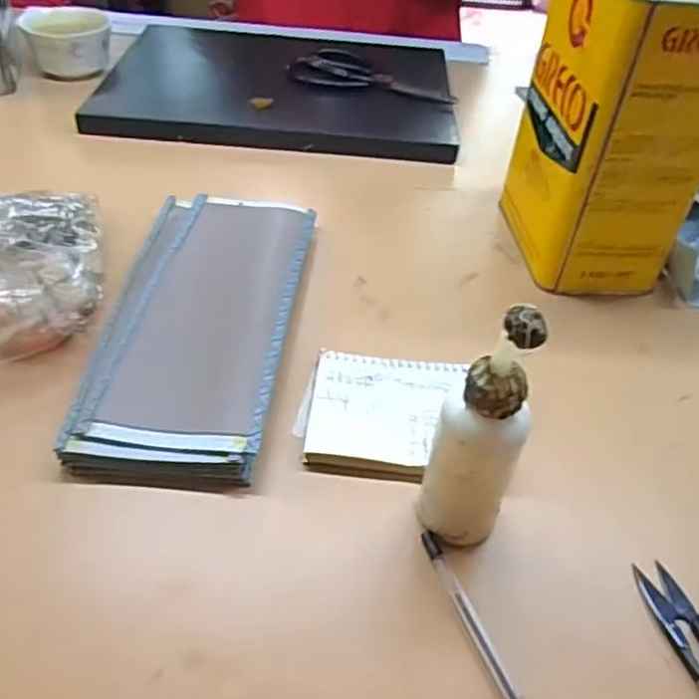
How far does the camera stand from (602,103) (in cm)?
47.1

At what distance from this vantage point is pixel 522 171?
60.6 centimetres

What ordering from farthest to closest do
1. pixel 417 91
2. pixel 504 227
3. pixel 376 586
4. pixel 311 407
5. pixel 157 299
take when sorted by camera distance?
1. pixel 417 91
2. pixel 504 227
3. pixel 157 299
4. pixel 311 407
5. pixel 376 586

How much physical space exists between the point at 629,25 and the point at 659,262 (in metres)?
0.201

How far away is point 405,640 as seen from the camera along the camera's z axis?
1.146 ft

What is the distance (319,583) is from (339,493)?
2.28 inches

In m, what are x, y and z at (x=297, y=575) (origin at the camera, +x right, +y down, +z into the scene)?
(-0.029, 0.124, 0.375)

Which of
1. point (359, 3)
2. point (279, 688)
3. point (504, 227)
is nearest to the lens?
point (279, 688)

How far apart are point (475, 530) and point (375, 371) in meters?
0.138

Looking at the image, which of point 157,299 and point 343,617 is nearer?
point 343,617

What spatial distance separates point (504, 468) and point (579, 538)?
0.332 feet

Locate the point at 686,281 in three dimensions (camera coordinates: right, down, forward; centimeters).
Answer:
(28.1, -5.7, 56.7)

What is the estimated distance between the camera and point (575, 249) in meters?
0.541

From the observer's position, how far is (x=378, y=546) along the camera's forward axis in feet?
1.271

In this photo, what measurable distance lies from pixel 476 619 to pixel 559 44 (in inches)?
16.76

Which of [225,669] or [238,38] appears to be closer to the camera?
[225,669]

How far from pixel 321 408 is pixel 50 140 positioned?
0.500 metres

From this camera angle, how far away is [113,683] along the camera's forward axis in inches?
12.82

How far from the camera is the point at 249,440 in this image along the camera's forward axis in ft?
1.328

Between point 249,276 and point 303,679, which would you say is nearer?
point 303,679

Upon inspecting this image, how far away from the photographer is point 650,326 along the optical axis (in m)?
0.555

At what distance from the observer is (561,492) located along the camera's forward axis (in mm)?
428

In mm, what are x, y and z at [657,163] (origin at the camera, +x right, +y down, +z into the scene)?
(224, -135, 493)
